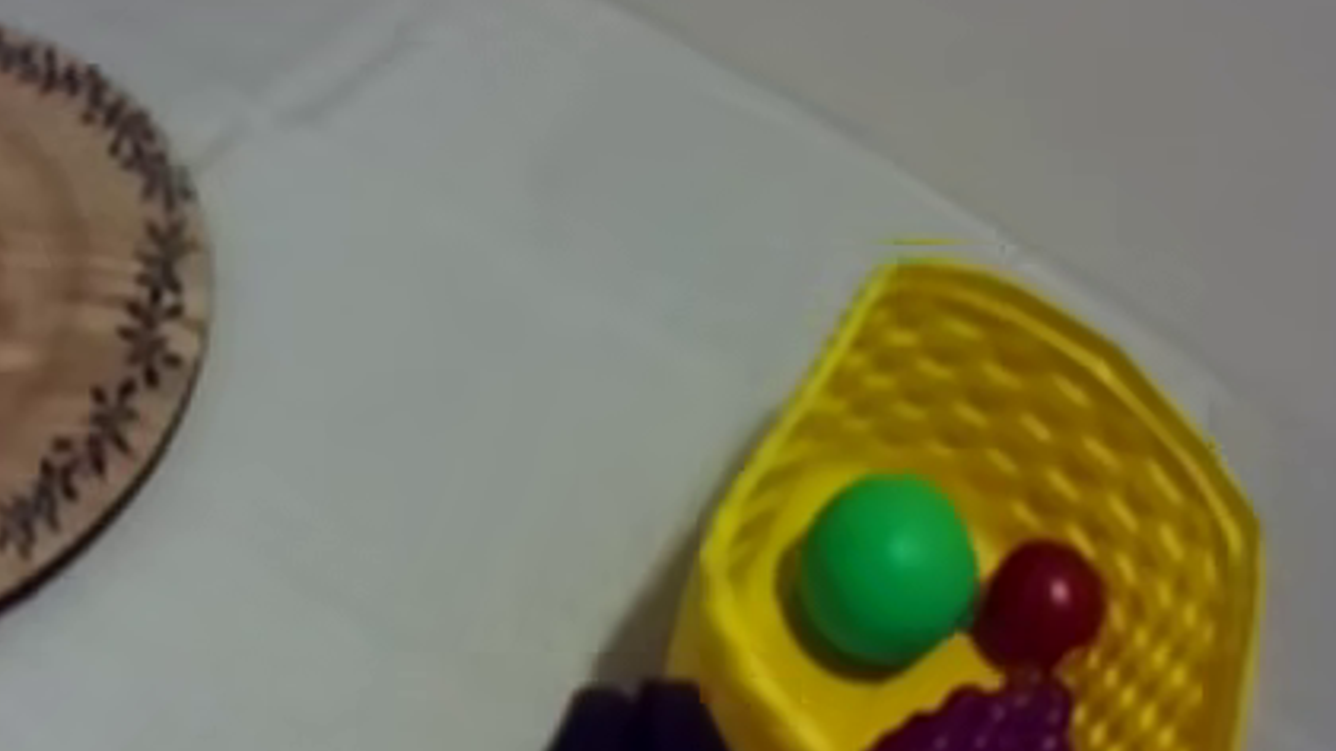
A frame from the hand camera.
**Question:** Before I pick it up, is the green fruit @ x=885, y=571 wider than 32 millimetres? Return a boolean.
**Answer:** true

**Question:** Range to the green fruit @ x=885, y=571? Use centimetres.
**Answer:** That's 41.3 centimetres.

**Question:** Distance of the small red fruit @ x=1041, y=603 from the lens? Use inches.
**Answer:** 17.4 inches from the camera.

